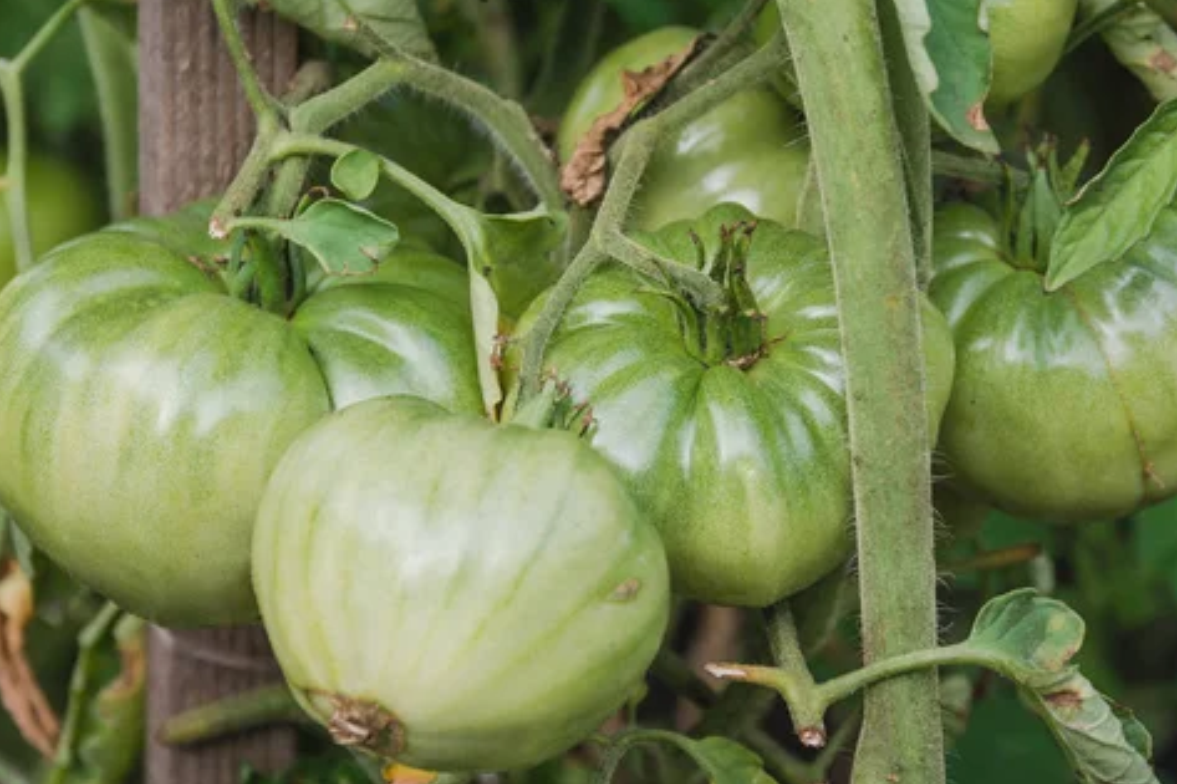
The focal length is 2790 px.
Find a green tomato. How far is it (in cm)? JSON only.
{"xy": [182, 399], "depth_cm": 54.1}
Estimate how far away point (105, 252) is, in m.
0.572
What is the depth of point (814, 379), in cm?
54.2
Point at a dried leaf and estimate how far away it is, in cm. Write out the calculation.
Pixel: (16, 660)
Edges: (8, 563), (46, 757)
Span in the image = √((46 - 8)² + (757 - 563)²) = 198 px
Physical span ≈ 5.0 cm
Distance from the camera = focal length × physical span / span in the image = 2790 × 5.0 / 198 = 70.5 cm
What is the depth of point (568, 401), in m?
0.532
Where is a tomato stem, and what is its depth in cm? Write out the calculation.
Pixel: (625, 192)
Edges: (506, 411), (770, 43)
Span in the image = √((770 - 506)² + (411 - 43)²) = 453 px
Physical span ≈ 9.4 cm
Distance from the camera = focal length × physical span / span in the image = 2790 × 9.4 / 453 = 57.9 cm
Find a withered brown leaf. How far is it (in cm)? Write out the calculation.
Pixel: (610, 125)
Edges: (566, 195), (693, 41)
Span in the image = √((693 - 566)² + (195 - 41)²) = 200 px
Physical span ≈ 4.3 cm
Distance from the camera = focal length × physical span / span in the image = 2790 × 4.3 / 200 = 60.0 cm
